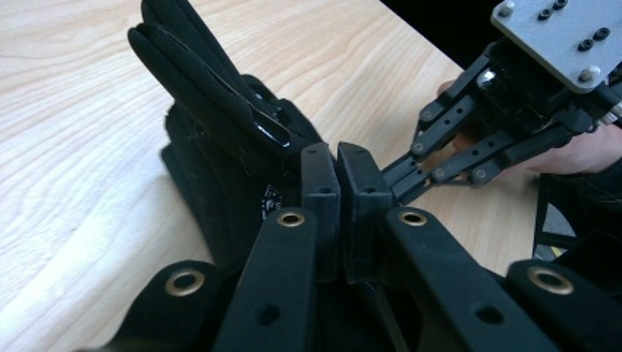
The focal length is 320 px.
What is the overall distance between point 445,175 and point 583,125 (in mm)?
76

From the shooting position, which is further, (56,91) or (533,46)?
(56,91)

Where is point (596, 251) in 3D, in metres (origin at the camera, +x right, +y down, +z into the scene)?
(0.362, 0.096, 0.402)

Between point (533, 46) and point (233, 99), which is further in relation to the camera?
point (533, 46)

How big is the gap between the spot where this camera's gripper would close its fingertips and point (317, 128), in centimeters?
13.7

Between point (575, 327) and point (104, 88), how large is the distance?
0.227 meters

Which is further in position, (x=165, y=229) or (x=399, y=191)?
(x=399, y=191)

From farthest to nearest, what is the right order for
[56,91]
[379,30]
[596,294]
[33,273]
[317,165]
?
1. [379,30]
2. [56,91]
3. [33,273]
4. [317,165]
5. [596,294]

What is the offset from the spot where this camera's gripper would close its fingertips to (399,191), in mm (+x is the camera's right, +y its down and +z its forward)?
(44, 7, 83)

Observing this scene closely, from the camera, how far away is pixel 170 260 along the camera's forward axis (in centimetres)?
15.5

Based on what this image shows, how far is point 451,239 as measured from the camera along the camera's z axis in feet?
0.220

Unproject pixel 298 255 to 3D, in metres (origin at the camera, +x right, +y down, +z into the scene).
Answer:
(-0.003, 0.016, 0.064)

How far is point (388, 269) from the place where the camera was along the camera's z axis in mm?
78

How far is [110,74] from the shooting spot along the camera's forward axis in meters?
0.194

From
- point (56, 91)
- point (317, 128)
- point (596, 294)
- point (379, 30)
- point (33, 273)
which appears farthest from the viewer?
point (379, 30)

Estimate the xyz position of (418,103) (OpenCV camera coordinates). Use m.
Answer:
(0.109, -0.074, 0.322)

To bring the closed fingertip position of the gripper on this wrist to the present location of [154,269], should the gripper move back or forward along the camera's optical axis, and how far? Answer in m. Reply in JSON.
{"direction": "forward", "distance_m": 0.039}

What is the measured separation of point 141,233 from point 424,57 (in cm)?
35.6

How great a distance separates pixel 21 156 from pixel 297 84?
0.589 feet

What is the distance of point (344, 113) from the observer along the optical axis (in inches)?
10.47

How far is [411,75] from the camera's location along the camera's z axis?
13.57 inches

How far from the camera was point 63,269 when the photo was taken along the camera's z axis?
137 mm

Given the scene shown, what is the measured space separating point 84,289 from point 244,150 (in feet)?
0.306

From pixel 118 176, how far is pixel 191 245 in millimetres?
53

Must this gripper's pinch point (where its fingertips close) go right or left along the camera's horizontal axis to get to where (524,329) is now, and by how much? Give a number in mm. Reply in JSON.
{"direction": "right", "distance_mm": 21}

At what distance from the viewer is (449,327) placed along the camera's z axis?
0.048 metres

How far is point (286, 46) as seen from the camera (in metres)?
0.280
